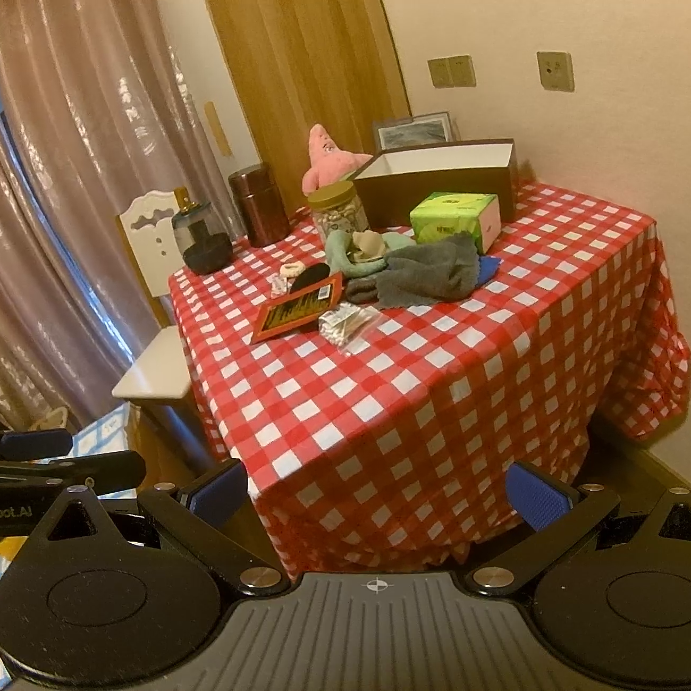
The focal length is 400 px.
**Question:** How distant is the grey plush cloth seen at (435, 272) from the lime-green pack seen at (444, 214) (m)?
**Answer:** 0.143 m

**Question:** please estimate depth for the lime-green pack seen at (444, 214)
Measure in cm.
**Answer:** 62.2 cm

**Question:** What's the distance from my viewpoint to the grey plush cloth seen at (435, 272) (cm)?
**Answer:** 55.1 cm

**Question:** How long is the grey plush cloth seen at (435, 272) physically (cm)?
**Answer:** 22.0 cm

